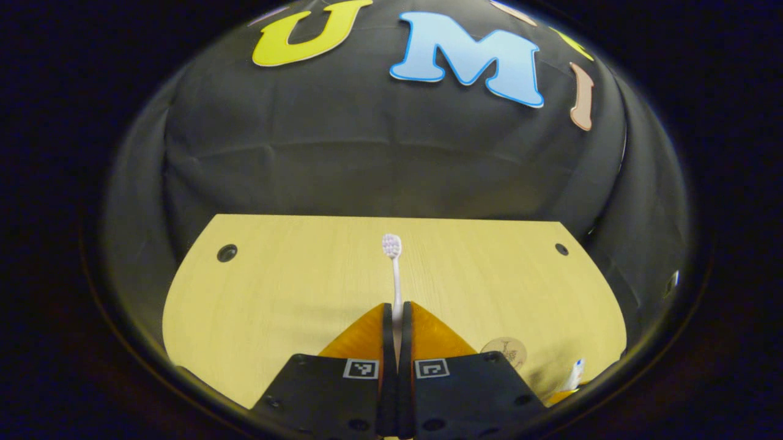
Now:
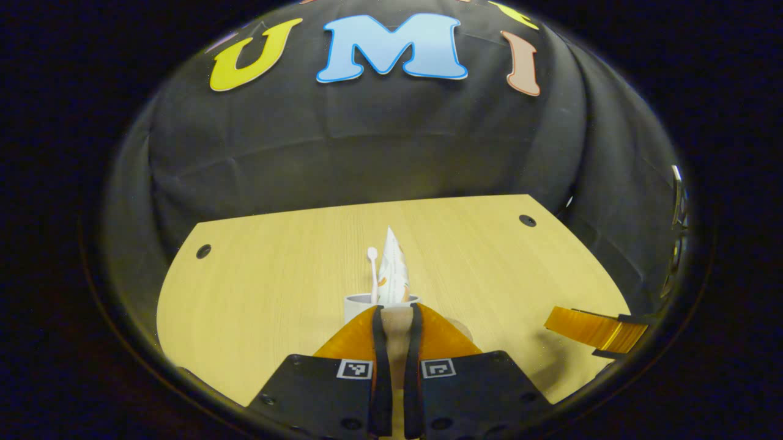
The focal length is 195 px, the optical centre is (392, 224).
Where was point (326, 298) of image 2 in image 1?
hidden
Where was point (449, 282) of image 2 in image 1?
[512, 308]
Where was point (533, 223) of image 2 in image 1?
[566, 252]
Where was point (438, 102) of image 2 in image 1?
[506, 125]
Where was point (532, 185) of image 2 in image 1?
[562, 213]
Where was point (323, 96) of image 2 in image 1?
[393, 94]
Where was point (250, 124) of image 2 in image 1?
[298, 110]
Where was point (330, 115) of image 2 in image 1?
[399, 117]
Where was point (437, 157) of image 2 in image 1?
[495, 180]
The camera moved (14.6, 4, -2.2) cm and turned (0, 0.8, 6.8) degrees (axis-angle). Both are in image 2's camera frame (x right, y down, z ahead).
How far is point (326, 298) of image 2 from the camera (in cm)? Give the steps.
Same point in image 1: hidden, so can't triangulate
Depth by eye: about 29.0 cm
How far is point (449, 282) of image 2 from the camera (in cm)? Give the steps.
Same point in image 1: (512, 308)
Lens distortion: too large to triangulate
Depth by eye: about 31.9 cm
